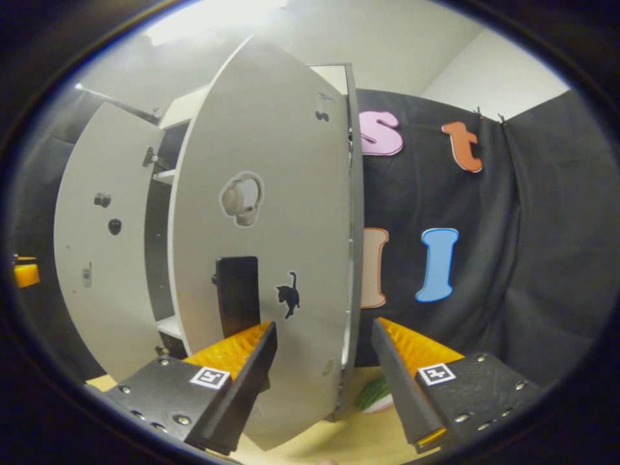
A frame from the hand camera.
What distance separates pixel (163,163) from the camera, in meters? No need to be exact.
Close to 0.43 metres.
Let me know the depth of pixel (309,126). Measure in meters. No need to be exact.
Its depth is about 0.24 metres.
How far away from the viewer does pixel (427,147) sit, in meters? No need to be exact.
Approximately 0.64 metres.
Is pixel (359,287) more in the foreground than pixel (491,199)? Write 1 for yes and 0 for no.
1
For this photo, is pixel (341,311) or pixel (398,195) closer to the camera?
Going with pixel (341,311).
What's the 3D distance pixel (309,126) to pixel (163,163), in meters? No need to be exact.
Estimated: 0.45 metres.
What's the as-the-crow-flies distance from pixel (359,287) to pixel (341,311), in meters? No need to be exact.
Best guess: 0.06 metres.
